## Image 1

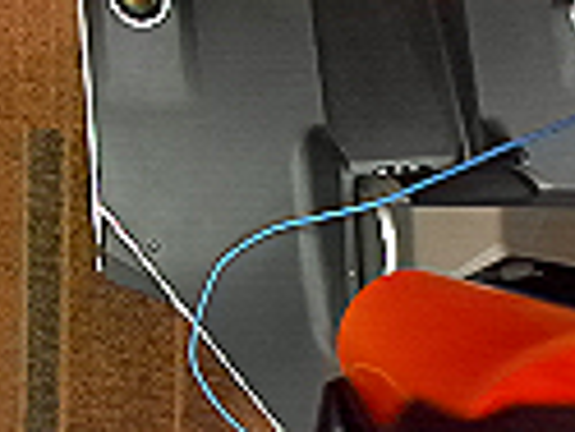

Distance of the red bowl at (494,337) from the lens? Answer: 9.8 cm.
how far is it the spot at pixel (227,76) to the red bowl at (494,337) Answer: 36.8 cm.
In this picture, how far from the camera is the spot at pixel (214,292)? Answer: 39.1 cm.
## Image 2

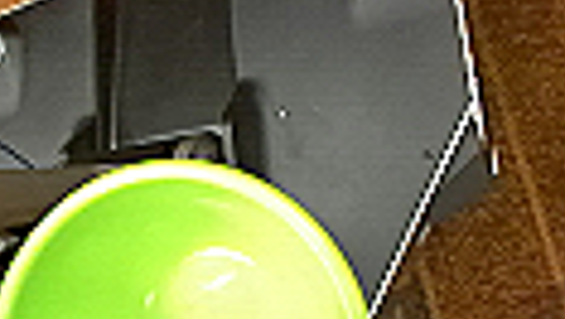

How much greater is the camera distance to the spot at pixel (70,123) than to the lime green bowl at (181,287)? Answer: 37.6 cm.
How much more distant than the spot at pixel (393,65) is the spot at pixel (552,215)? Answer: 20.6 cm.
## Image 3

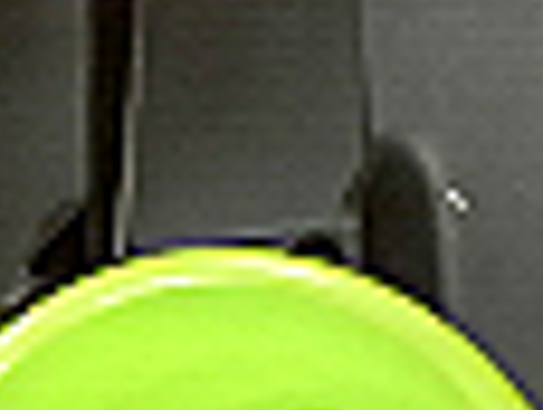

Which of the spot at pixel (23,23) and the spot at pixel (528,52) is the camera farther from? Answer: The spot at pixel (23,23).
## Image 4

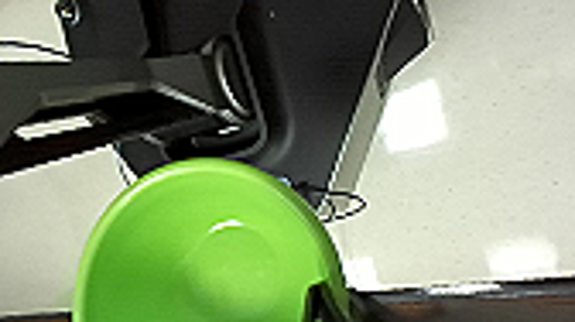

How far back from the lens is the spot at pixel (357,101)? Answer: 41.3 cm.
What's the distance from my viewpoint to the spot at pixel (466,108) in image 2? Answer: 38.9 cm.
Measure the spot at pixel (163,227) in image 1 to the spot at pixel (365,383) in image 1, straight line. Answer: 29.3 cm.
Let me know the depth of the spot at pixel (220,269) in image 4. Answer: 18.1 cm.
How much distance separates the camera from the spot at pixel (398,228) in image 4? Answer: 77.8 cm.
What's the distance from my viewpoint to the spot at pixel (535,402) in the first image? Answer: 8.6 cm.
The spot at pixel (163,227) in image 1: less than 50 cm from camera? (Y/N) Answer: Y.
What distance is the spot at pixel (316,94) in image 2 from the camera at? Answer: 44.2 cm.
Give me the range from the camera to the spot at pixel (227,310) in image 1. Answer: 39.6 cm.
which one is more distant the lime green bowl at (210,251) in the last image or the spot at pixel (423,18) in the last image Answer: The spot at pixel (423,18) in the last image.
